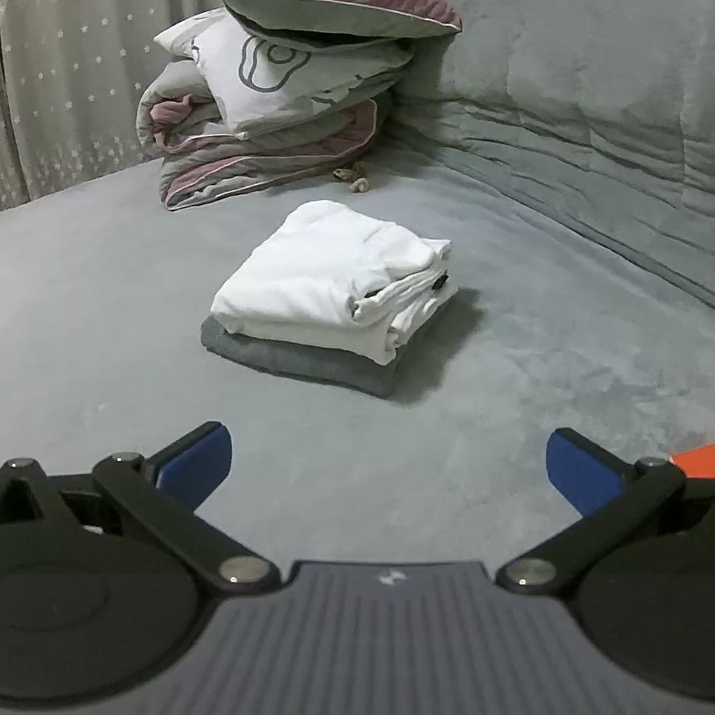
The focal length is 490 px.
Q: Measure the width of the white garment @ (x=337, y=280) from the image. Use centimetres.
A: 18.8 cm
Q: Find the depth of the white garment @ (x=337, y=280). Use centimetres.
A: 37.3 cm
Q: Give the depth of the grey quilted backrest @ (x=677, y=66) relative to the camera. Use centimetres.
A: 40.1 cm
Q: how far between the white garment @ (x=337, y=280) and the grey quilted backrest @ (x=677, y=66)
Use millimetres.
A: 415 mm
